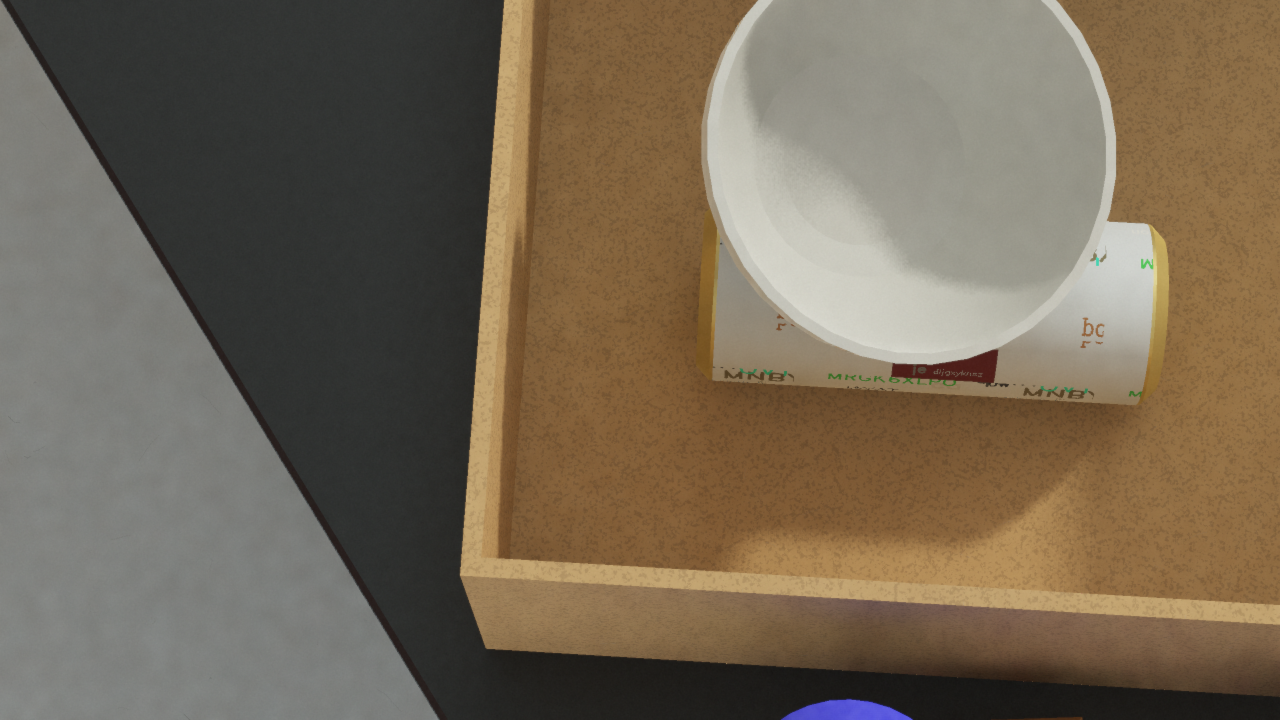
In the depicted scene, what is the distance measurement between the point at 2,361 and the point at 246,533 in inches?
6.93

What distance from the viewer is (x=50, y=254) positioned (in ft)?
6.31

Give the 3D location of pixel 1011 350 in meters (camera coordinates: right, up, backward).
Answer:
(0.106, 0.003, -0.945)

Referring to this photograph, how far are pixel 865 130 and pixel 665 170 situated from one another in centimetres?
8.7

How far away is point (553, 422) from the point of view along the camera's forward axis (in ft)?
3.24

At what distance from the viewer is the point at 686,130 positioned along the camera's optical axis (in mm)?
1010

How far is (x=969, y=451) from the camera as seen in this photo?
985 mm

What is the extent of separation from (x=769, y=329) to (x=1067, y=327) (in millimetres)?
85

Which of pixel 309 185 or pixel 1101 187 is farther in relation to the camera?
pixel 309 185

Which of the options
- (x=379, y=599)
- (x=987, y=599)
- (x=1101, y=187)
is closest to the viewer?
(x=987, y=599)

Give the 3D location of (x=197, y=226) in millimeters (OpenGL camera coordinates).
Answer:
(-135, 41, -1008)

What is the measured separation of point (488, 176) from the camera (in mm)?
1011

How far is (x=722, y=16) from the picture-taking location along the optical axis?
101.9 cm

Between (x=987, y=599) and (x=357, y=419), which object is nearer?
(x=987, y=599)

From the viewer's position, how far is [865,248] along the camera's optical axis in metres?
0.94

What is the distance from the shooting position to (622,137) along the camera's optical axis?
39.76 inches

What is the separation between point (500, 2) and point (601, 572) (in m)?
0.24
